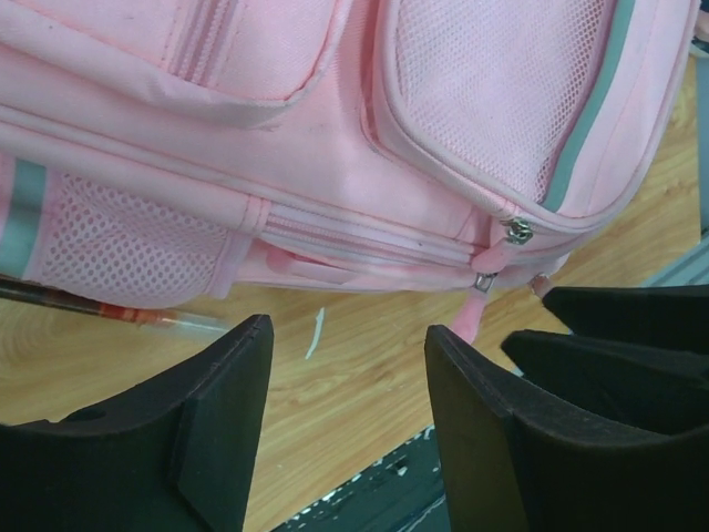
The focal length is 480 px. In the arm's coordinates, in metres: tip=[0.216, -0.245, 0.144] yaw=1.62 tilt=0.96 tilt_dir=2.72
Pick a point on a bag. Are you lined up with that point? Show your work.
Bag: at (143, 152)
Going straight down, the gripper lands at: (211, 291)
Gap right in the picture ≈ -0.052 m
Gap up in the picture ≈ 0.053 m
Picture right, in the arm's axes = (cos(yaw), sin(yaw)) = (cos(1.62), sin(1.62)) = (-0.049, 0.999)
Picture up, in the arm's axes = (-sin(yaw), cos(yaw)) = (-0.999, -0.049)
Move = gap right × picture right + gap up × picture up = -0.052 × (-0.049, 0.999) + 0.053 × (-0.999, -0.049) = (-0.050, -0.055) m
New position = tip + move = (0.216, -0.245) + (-0.050, -0.055) = (0.166, -0.300) m
Length of the move = √((-0.050)² + (-0.055)²) = 0.074 m
Lined up (within 0.02 m)? 0.074 ≥ 0.02, so no
